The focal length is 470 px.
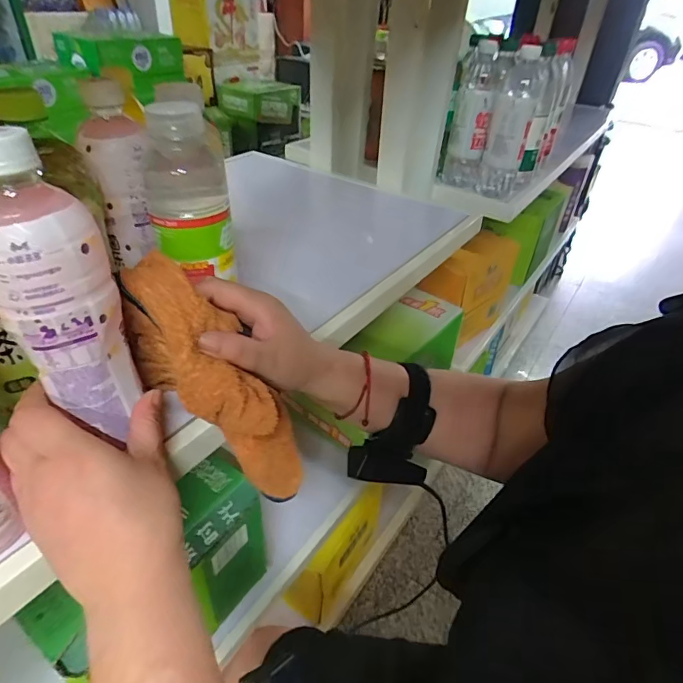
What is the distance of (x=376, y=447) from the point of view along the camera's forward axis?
1.349ft

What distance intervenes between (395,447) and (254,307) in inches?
6.87

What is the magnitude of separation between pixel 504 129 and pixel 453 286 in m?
0.310

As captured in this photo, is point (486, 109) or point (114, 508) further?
point (486, 109)

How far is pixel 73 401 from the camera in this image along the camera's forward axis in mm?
290

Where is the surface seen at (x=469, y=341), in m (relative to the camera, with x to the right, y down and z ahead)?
(0.291, 0.001, 1.068)

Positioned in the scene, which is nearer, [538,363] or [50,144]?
[50,144]

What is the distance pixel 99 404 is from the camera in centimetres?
29.5

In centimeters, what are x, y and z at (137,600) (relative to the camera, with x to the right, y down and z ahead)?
(-10.5, 13.3, 24.1)

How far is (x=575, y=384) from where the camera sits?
1.129ft

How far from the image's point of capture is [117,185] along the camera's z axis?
0.379m

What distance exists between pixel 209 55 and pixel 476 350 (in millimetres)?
1576

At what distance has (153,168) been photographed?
0.355 metres

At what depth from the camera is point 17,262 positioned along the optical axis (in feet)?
0.753

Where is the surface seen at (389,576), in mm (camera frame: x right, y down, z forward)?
(112, 546, 1088)

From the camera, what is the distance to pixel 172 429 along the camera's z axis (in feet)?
1.200

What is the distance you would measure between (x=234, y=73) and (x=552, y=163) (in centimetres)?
160.1

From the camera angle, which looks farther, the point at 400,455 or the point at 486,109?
the point at 486,109

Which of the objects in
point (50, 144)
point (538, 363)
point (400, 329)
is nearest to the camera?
point (50, 144)

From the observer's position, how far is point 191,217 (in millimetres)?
362

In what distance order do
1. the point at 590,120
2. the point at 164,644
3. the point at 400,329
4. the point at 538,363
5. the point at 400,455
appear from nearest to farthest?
the point at 164,644 → the point at 400,455 → the point at 400,329 → the point at 590,120 → the point at 538,363

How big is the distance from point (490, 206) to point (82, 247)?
2.382 ft

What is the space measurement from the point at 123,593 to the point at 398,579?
97.6cm
